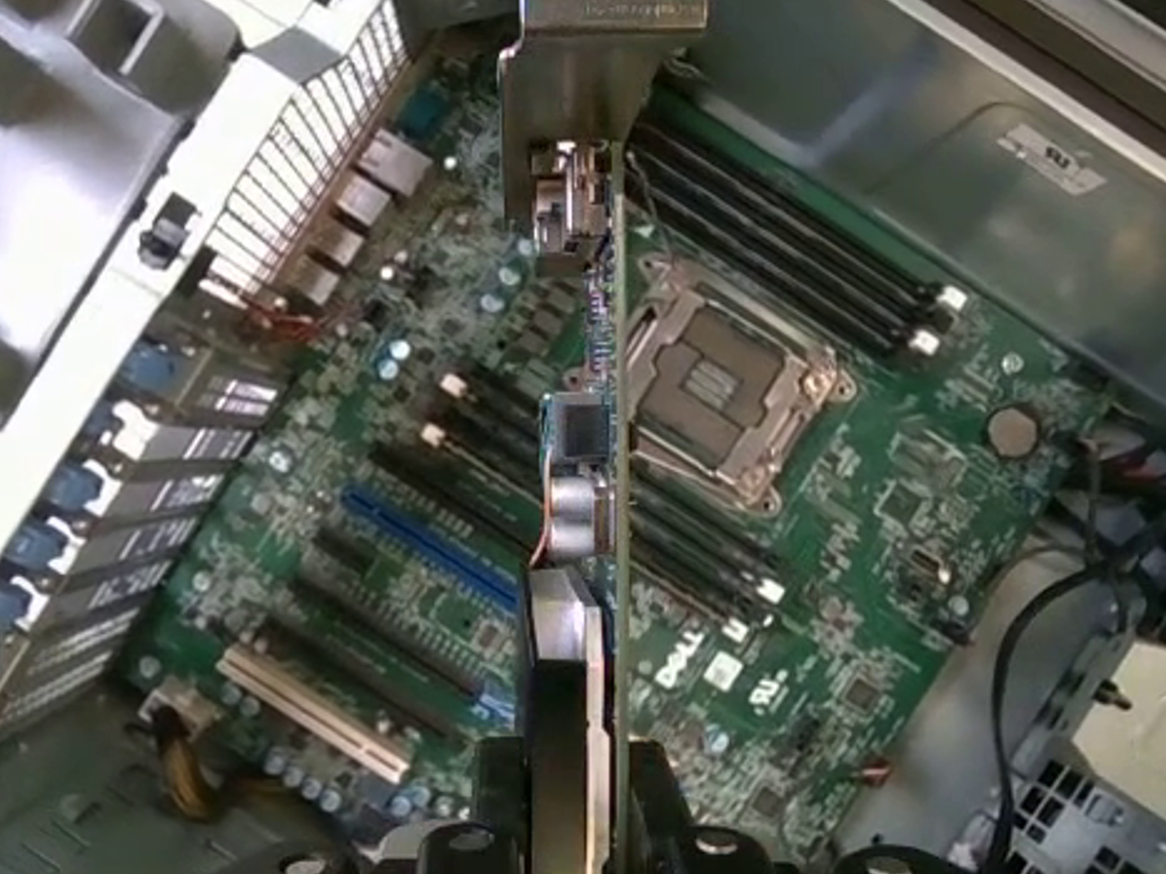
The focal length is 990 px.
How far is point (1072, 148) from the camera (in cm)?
27.8
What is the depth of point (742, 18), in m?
0.322
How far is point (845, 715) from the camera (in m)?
0.401
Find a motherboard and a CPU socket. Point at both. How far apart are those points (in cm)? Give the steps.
Motherboard: at (862, 433), depth ≈ 39.8 cm
CPU socket: at (730, 380), depth ≈ 39.6 cm
Offset across the image ≈ 5.8 cm
Depth offset = 39.8 − 39.6 = 0.2 cm
Distance = √(offset across the image² + depth offset²) = √(5.8² + 0.2²) = 5.8 cm
